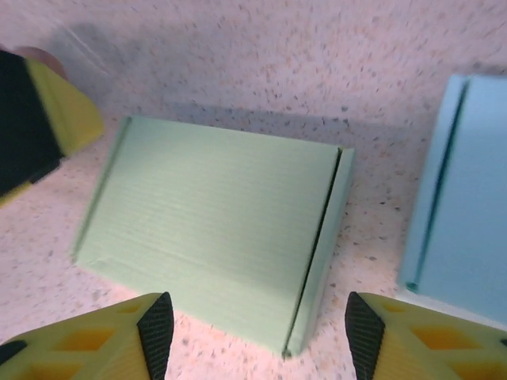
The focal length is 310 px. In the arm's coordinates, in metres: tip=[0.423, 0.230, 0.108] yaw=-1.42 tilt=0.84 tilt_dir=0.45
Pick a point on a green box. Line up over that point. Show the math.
Green box: pixel (214, 229)
Spot straight below the gripper: (296, 305)
Offset right in the picture ≈ -0.042 m
Offset up in the picture ≈ 0.038 m
Picture right, in the arm's axes = (cos(yaw), sin(yaw)) = (cos(-1.42), sin(-1.42)) = (0.150, -0.989)
Picture up, in the arm's axes = (-sin(yaw), cos(yaw)) = (0.989, 0.150)
Move = offset right × picture right + offset up × picture up = -0.042 × (0.150, -0.989) + 0.038 × (0.989, 0.150) = (0.031, 0.047) m
New position = tip + move = (0.423, 0.230) + (0.031, 0.047) = (0.454, 0.277) m
Distance to move = √(0.031² + 0.047²) = 0.056 m
Lined up before the move (within 0.02 m)? 0.056 ≥ 0.02, so no
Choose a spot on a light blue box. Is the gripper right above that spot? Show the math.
Light blue box: pixel (463, 190)
Spot straight below the gripper: (296, 305)
Offset right in the picture ≈ 0.075 m
Offset up in the picture ≈ 0.044 m
Picture right, in the arm's axes = (cos(yaw), sin(yaw)) = (cos(-1.42), sin(-1.42)) = (0.150, -0.989)
Picture up, in the arm's axes = (-sin(yaw), cos(yaw)) = (0.989, 0.150)
Move = offset right × picture right + offset up × picture up = 0.075 × (0.150, -0.989) + 0.044 × (0.989, 0.150) = (0.055, -0.068) m
New position = tip + move = (0.423, 0.230) + (0.055, -0.068) = (0.478, 0.162) m
Distance to move = √(0.055² + (-0.068)²) = 0.087 m
Lined up (within 0.02 m)? 0.087 ≥ 0.02, so no
